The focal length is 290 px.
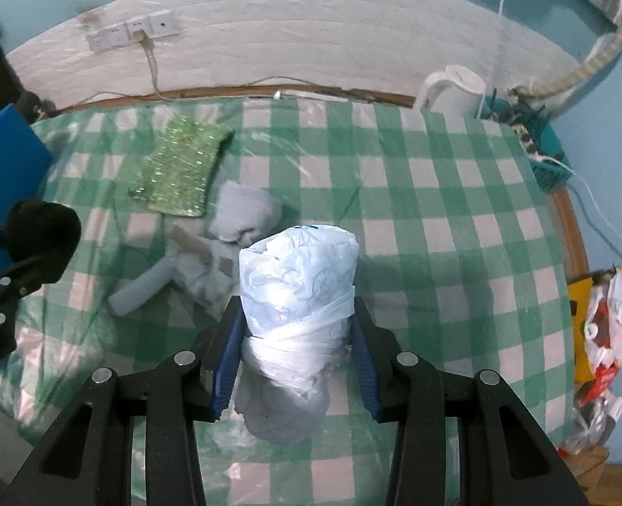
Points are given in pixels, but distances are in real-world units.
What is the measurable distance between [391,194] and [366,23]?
61.6cm

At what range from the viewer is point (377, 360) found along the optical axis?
3.09 inches

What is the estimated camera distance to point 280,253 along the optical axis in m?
0.099

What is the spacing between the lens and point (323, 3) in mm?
511

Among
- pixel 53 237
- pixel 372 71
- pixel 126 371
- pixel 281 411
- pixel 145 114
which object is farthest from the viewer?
pixel 372 71

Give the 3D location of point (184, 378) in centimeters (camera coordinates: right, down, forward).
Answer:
(-3.5, 3.6, 6.9)

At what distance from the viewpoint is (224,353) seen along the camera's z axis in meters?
0.081

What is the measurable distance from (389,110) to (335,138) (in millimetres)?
75

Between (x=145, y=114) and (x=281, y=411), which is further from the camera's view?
(x=145, y=114)

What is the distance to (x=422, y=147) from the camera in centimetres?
28.4

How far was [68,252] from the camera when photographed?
0.427ft

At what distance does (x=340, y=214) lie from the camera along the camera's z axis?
26.0 centimetres

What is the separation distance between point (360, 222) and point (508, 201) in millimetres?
180

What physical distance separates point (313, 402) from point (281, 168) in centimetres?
22.3

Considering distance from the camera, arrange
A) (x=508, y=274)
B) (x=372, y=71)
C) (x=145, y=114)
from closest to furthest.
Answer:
(x=508, y=274) → (x=145, y=114) → (x=372, y=71)

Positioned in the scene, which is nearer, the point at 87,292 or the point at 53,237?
the point at 53,237

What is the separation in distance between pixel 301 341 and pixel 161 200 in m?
0.216

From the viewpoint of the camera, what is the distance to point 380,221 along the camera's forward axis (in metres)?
0.260

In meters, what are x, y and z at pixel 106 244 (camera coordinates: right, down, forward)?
(-0.195, -0.005, 0.224)

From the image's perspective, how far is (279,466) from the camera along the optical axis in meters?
0.164

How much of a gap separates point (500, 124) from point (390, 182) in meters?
0.199

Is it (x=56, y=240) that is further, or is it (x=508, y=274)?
(x=508, y=274)

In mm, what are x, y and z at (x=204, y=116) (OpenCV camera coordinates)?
(-115, -146, 269)
